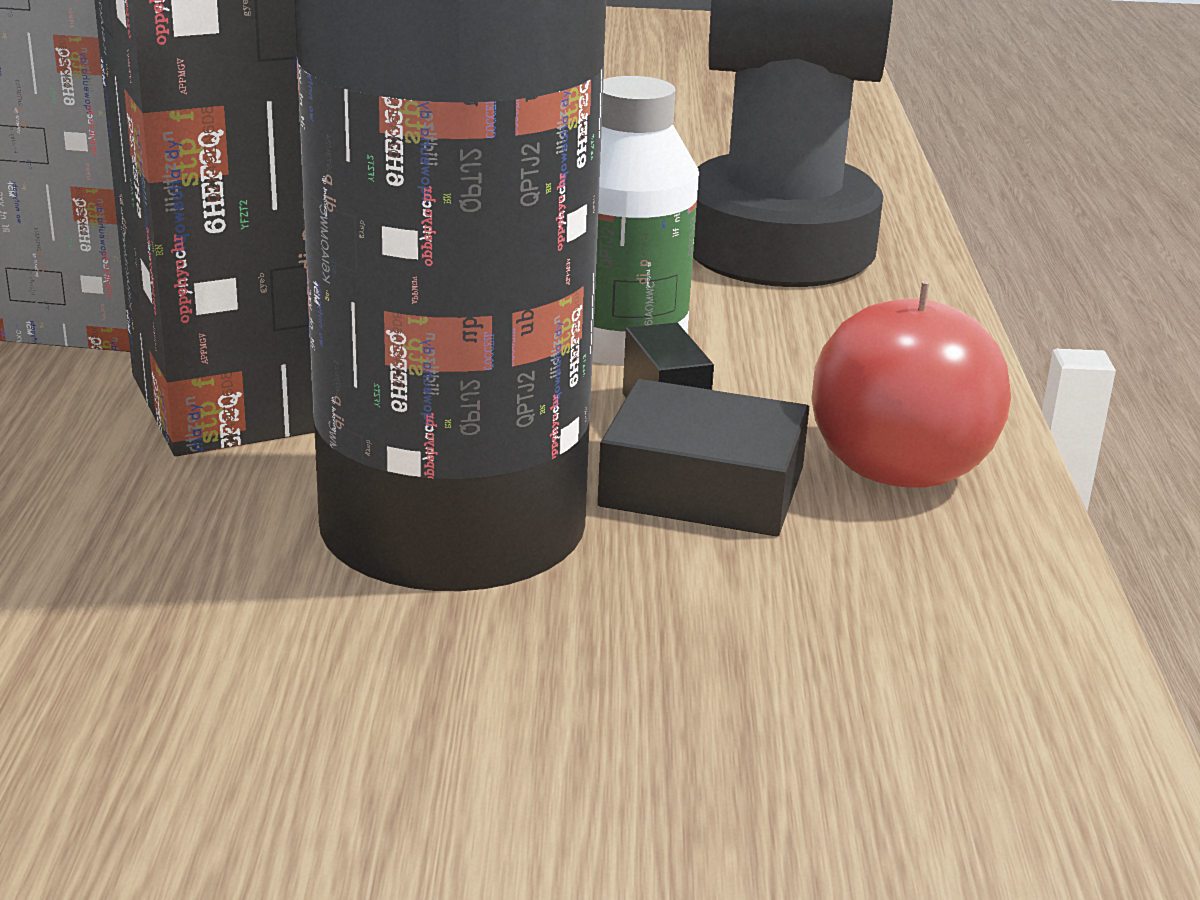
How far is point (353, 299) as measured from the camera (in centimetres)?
49.1

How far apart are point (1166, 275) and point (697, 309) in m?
2.71

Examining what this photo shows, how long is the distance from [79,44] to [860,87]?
544 mm

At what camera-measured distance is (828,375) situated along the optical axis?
1.900 ft

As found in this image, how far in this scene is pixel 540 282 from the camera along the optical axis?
0.49 meters

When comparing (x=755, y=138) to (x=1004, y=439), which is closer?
(x=1004, y=439)

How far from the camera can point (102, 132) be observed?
62.7cm

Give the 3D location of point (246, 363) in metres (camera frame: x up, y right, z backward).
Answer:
(0.030, -0.122, -0.592)

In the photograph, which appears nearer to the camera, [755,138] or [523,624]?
[523,624]

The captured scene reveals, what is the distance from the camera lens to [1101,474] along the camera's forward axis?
2.52 m

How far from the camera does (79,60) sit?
615 mm

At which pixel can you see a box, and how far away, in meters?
[703,456], 0.559 meters

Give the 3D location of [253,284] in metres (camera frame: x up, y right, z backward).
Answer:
(0.056, -0.117, -0.580)

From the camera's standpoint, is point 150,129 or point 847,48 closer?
point 150,129

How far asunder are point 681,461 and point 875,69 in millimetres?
245

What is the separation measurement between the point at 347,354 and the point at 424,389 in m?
0.03

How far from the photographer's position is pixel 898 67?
4.41 meters

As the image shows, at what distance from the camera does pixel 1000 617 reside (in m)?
0.53
